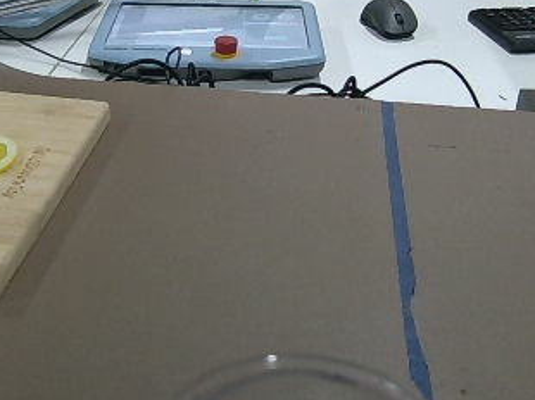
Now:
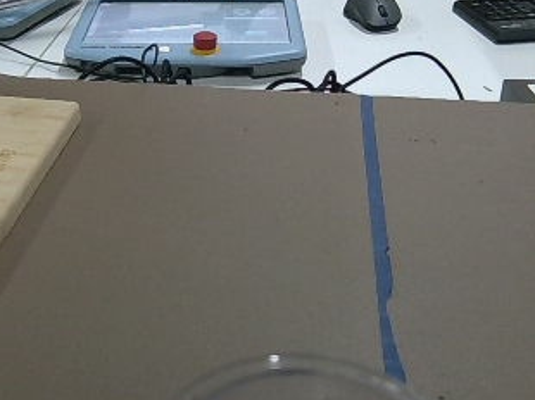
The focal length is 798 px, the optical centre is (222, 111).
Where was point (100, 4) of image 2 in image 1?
[122, 6]
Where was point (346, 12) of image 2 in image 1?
[362, 20]
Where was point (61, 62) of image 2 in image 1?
[83, 63]
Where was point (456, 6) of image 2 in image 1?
[471, 15]
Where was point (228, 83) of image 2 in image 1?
[250, 87]
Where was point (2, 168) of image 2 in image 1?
[37, 164]
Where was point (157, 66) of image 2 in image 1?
[181, 68]
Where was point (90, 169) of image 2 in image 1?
[121, 167]
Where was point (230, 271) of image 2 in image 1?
[258, 268]
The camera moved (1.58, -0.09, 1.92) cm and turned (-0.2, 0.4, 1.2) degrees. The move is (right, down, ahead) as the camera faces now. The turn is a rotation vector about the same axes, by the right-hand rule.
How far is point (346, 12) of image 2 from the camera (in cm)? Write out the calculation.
Same point in image 1: (362, 20)
Lens distortion: small
Corrected for the turn = (362, 20) rotated by (0.2, -0.4, -1.2) degrees = (354, 14)
Disparity in x = 354 - 346 = 8 px, too small to triangulate
Depth by eye ≈ 116.4 cm
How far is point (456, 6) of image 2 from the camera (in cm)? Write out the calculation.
Same point in image 1: (471, 15)
Lens distortion: small
Corrected for the turn = (471, 15) rotated by (0.2, -0.4, -1.2) degrees = (463, 7)
Disparity in x = 463 - 456 = 7 px, too small to triangulate
Depth by eye ≈ 119.1 cm
